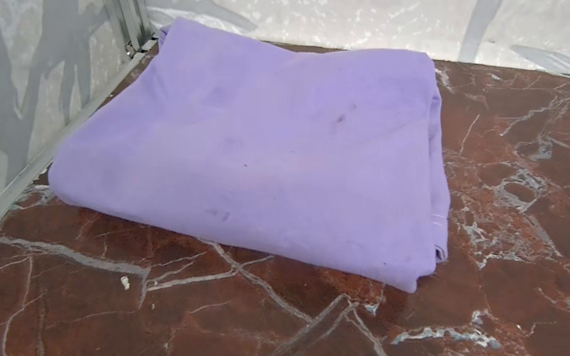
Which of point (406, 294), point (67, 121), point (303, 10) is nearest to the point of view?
point (406, 294)

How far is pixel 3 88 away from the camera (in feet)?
1.03

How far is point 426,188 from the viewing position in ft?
0.70

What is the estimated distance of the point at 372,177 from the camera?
219 millimetres

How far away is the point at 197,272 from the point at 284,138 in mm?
103

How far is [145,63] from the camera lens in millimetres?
369

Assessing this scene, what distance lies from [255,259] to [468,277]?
12.6cm

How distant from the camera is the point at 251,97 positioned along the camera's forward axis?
0.959ft

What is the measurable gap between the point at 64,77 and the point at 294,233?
32.0cm

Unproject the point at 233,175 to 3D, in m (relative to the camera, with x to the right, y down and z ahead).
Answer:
(-0.030, 0.000, 0.216)

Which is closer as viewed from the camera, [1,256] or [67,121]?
[1,256]

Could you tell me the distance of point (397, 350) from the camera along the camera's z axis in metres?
0.18

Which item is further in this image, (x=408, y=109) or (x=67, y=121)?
(x=67, y=121)

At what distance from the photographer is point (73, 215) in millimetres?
240

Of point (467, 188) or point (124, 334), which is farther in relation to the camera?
point (467, 188)

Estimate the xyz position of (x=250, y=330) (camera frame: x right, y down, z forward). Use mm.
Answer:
(-18, 75, 186)

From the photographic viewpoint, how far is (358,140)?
253 millimetres

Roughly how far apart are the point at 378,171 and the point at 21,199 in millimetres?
236

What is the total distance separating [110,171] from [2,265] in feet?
0.26

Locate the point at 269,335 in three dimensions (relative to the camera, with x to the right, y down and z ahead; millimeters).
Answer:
(-8, 77, 184)

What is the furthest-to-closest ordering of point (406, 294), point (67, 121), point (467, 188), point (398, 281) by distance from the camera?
point (67, 121)
point (467, 188)
point (406, 294)
point (398, 281)

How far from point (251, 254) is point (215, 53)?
17.5cm

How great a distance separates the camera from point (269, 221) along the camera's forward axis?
0.633ft
